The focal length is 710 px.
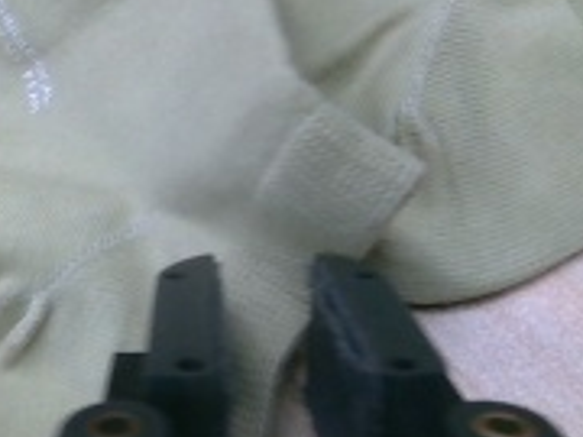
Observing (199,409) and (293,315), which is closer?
(199,409)

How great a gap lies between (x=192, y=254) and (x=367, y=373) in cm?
4.5

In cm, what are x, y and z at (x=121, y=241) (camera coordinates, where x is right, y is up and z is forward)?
(-2.8, -0.4, 11.4)

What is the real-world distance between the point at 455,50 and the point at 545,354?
5.4 centimetres

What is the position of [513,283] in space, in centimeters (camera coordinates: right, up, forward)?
(3.3, -1.0, 11.1)

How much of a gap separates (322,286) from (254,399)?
1.8 centimetres

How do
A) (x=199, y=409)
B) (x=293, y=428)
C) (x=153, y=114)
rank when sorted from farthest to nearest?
(x=153, y=114) → (x=293, y=428) → (x=199, y=409)

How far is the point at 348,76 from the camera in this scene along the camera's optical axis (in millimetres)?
123

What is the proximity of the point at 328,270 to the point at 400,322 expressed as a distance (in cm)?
1.7

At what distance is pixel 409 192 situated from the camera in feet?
0.344

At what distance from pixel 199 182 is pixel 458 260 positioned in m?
0.042

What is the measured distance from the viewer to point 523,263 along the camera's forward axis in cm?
11.2

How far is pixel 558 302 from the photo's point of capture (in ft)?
0.357

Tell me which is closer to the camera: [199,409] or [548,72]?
[199,409]

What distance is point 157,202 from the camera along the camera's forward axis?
116 millimetres

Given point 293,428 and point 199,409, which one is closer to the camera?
point 199,409

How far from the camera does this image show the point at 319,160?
0.331 ft

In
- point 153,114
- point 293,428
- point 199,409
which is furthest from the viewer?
point 153,114

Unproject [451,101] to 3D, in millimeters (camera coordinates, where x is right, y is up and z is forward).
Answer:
(27, 19, 125)

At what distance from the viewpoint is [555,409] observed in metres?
0.102

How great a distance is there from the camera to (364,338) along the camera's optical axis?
77 millimetres

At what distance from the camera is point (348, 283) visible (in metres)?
0.090

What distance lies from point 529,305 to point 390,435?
48 mm
